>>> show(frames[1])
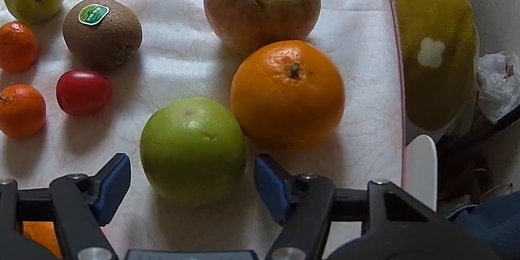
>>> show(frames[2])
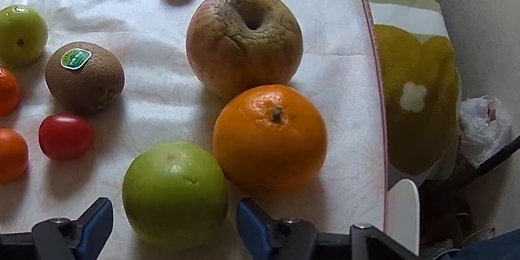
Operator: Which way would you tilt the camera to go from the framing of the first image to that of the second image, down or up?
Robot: up
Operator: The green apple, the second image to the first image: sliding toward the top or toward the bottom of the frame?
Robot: toward the top
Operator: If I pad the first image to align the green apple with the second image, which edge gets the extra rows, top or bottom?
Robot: top
